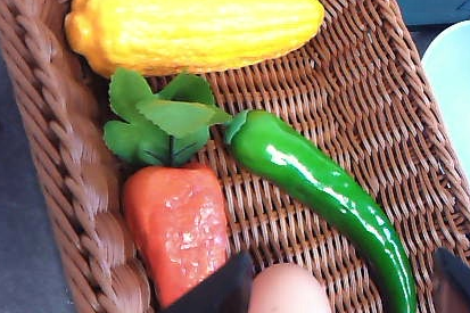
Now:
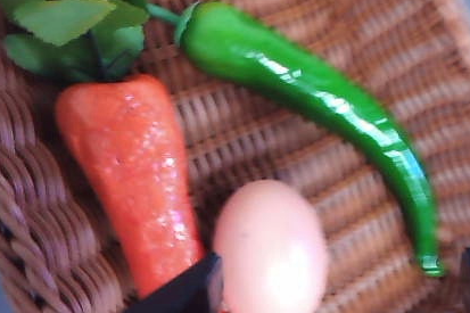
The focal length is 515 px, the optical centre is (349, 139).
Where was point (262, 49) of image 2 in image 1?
[294, 153]
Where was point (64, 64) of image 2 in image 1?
[142, 149]
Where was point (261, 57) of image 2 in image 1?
[292, 159]
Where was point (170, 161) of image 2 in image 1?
[218, 238]
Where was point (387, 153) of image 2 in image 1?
[381, 250]
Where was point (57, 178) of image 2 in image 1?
[121, 244]
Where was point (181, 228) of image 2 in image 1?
hidden
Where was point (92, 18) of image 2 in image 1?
[202, 120]
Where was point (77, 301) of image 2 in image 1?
out of view
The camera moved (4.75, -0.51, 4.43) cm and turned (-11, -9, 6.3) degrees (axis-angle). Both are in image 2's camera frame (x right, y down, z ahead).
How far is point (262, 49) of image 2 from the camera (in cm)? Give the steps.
In image 1: (294, 153)
Lens distortion: small
Without the rotation = (294, 153) rotated by (11, 9, -6.3) degrees = (371, 55)
Parallax in x = 371 − 262 = 109 px
Pixels from centre = 371 − 349 = 22 px
Depth = (focal length × move right − pixels from centre × move ahead) ÷ parallax = (515 × 4.75 − 22 × 4.43) ÷ 109 = (2446.25 − 97.46) ÷ 109 = 2348.79 ÷ 109 = 21.5 cm
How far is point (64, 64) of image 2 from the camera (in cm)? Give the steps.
In image 1: (142, 149)
Lens distortion: small
Without the rotation = (142, 149) rotated by (11, 9, -6.3) degrees = (226, 69)
Parallax in x = 226 − 64 = 162 px
Pixels from centre = 226 − 349 = -123 px
Depth = (focal length × move right − pixels from centre × move ahead) ÷ parallax = (515 × 4.75 − (-123) × 4.43) ÷ 162 = (2446.25 − (-544.89)) ÷ 162 = 2991.14 ÷ 162 = 18.5 cm
